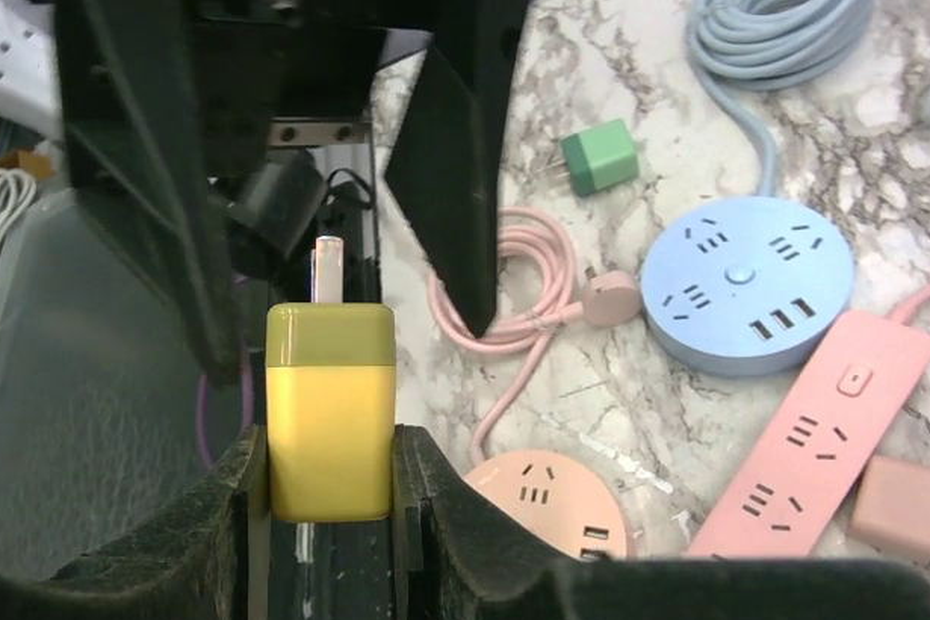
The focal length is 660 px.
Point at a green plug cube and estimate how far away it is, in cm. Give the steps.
Location: (598, 150)
Edge pixels: (568, 169), (633, 144)
Apparent size = sqrt((633 - 568)^2 + (169 - 144)^2) = 70 px
Real size: about 4.6 cm
Depth = focal length * real size / apparent size = 660 * 4.6 / 70 = 43.4 cm
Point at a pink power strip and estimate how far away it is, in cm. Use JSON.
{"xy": [767, 520], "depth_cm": 31.7}
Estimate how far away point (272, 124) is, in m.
0.201
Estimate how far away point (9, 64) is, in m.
0.413
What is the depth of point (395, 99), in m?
0.632
